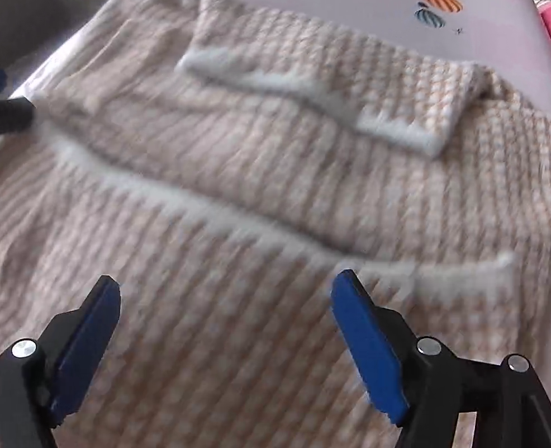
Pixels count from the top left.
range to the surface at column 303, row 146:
20.4 cm
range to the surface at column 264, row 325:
16.7 cm
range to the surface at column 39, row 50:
103.5 cm
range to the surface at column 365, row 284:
17.2 cm
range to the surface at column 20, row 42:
96.7 cm
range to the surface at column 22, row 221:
19.7 cm
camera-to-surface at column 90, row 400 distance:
14.5 cm
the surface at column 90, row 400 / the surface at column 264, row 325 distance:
10.0 cm
